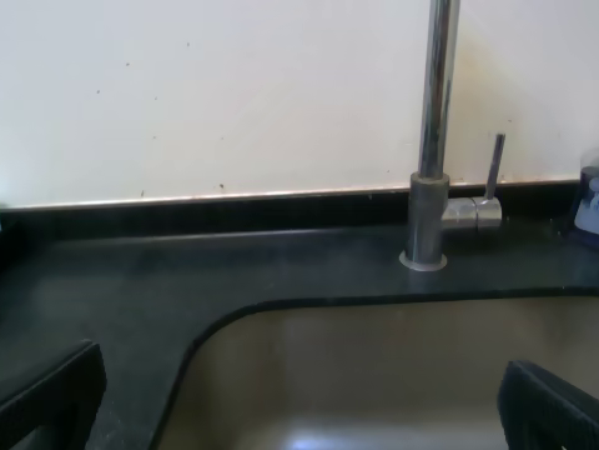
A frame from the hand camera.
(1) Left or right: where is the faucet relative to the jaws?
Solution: right
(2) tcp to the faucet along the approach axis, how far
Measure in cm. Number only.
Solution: 30.7
